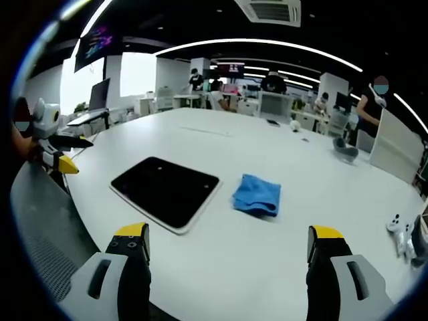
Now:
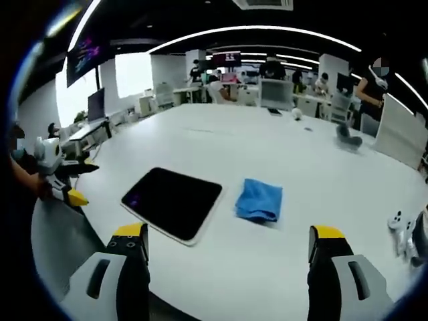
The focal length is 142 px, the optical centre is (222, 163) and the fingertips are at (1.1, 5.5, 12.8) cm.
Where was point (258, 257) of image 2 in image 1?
[256, 251]
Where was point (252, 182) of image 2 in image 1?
[250, 178]
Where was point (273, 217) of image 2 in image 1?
[272, 210]
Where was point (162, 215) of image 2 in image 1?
[154, 202]
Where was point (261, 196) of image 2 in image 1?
[259, 190]
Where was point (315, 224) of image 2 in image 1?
[314, 224]
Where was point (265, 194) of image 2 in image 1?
[263, 188]
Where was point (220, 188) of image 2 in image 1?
[217, 181]
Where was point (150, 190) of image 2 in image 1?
[143, 177]
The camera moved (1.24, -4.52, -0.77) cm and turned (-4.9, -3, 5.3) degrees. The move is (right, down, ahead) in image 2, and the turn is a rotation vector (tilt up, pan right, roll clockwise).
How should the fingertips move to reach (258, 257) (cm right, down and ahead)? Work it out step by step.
In image 1: (256, 251)
Lens distortion: too large to triangulate
Depth ≈ 19.0 cm
Right of the camera ≈ 5.9 cm
Down from the camera ≈ 15.4 cm
Offset = (right, down, depth) - fingertips = (5.9, 15.4, 19.0) - (1.1, 5.5, 12.8) = (4.8, 9.9, 6.2) cm
If I closed now, would that point be between the fingertips? no
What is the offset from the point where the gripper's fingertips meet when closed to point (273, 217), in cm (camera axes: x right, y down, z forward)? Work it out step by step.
In image 1: (272, 210)
Lens distortion: too large to triangulate
Depth ≈ 23.1 cm
Right of the camera ≈ 9.1 cm
Down from the camera ≈ 9.7 cm
Offset = (right, down, depth) - fingertips = (9.1, 9.7, 23.1) - (1.1, 5.5, 12.8) = (8.0, 4.2, 10.3) cm
If I closed now, would that point be between the fingertips? no
